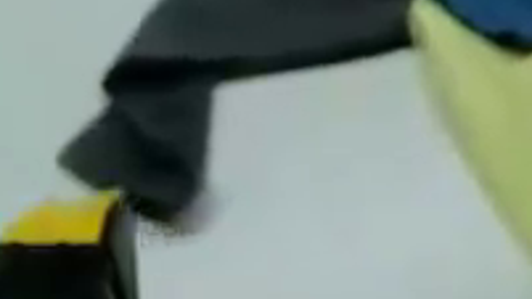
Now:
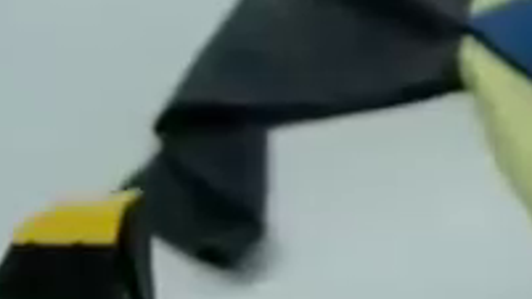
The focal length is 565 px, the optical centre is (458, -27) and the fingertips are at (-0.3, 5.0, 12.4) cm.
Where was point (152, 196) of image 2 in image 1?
[98, 152]
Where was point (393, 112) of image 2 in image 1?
[340, 68]
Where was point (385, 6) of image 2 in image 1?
out of view
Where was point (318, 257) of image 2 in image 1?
[260, 214]
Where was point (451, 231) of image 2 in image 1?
[392, 189]
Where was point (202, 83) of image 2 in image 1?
[152, 39]
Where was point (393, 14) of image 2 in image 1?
out of view
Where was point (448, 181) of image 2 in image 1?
[392, 140]
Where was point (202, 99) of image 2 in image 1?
[151, 55]
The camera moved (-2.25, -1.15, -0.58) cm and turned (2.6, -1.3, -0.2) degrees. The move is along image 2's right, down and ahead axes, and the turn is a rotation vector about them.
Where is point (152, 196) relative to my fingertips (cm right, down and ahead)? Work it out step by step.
Same point in image 1: (98, 152)
Lens distortion: too large to triangulate
Depth by eye ≈ 23.5 cm
Right of the camera ≈ -15.2 cm
Down from the camera ≈ 11.1 cm
From the fingertips = (right, down, depth) − fingertips = (-15.2, 11.1, 23.5) − (-0.3, 5.0, 12.4) = (-14.9, 6.1, 11.1) cm
Between the fingers? no
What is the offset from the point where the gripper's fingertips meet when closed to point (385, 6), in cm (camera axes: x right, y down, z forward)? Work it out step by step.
Same point in image 1: out of view, so can't triangulate
Depth by eye ≈ 36.7 cm
Right of the camera = (x − centre x) × depth ÷ focal length = (385 − 458) × 36.7 ÷ 565 = -4.7 cm
Down from the camera = (y − centre y) × depth ÷ focal length = (6 − (-27)) × 36.7 ÷ 565 = 2.1 cm
From the fingertips = (right, down, depth) − fingertips = (-4.7, 2.1, 36.7) − (-0.3, 5.0, 12.4) = (-4.4, -2.9, 24.3) cm
Between the fingers? no
